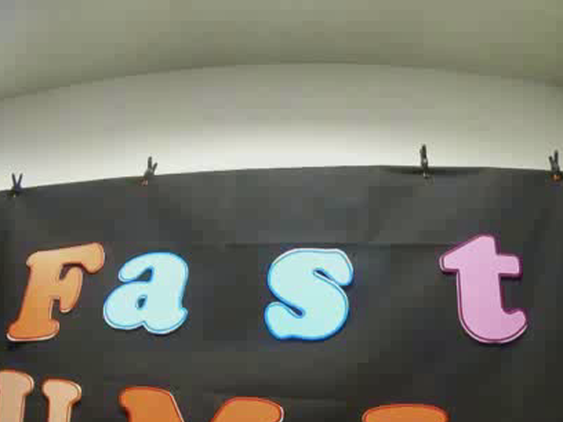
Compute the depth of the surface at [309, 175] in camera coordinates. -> roughly 1176 millimeters
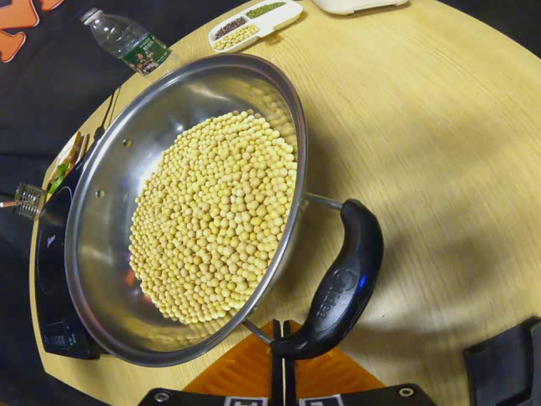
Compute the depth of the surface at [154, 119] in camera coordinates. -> roughly 255 millimeters
